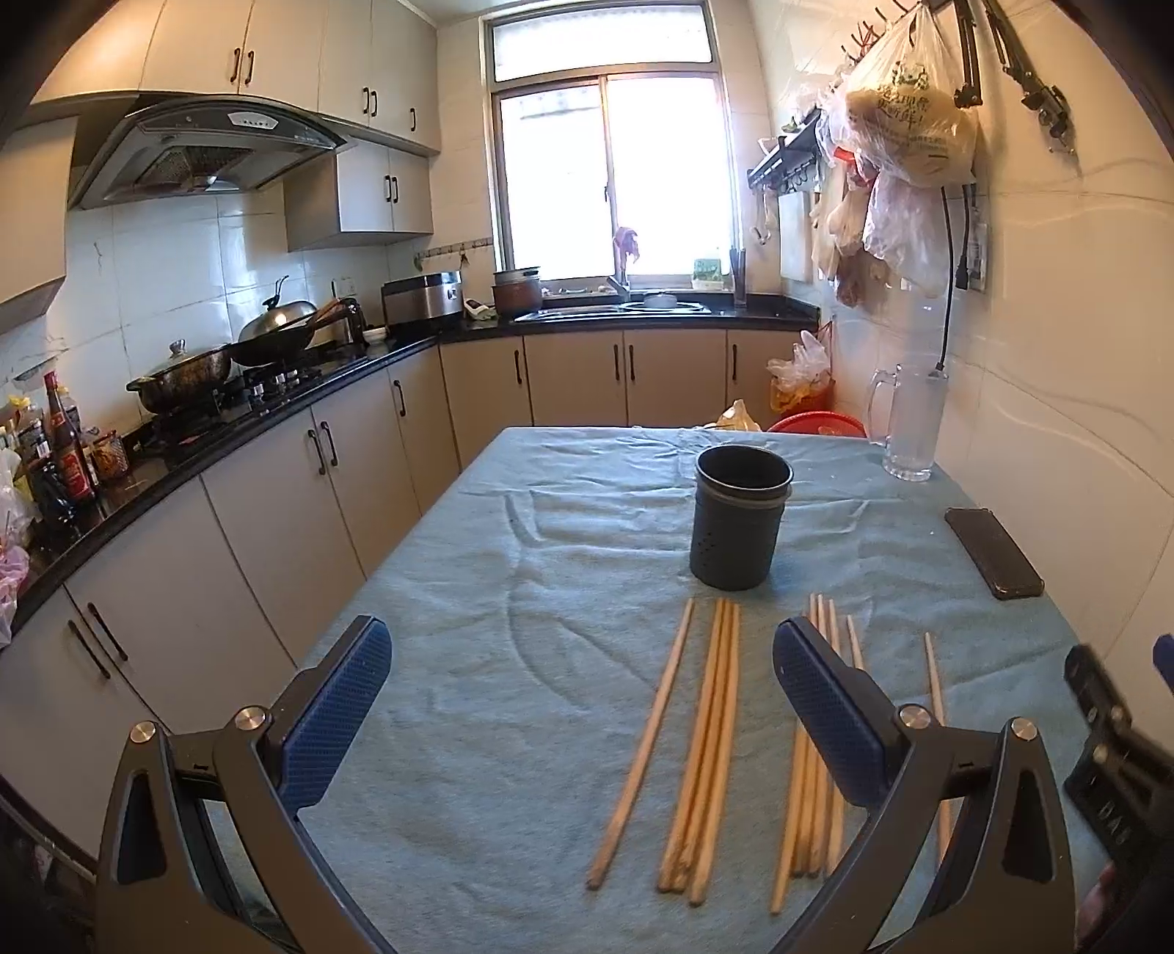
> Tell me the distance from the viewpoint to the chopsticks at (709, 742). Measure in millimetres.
238 millimetres
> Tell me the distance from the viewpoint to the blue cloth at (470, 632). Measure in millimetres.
338 millimetres
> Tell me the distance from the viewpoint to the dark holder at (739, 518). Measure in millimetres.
329 millimetres
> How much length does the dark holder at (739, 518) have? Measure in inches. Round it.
5 inches
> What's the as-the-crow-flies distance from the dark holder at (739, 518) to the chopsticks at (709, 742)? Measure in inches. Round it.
7 inches
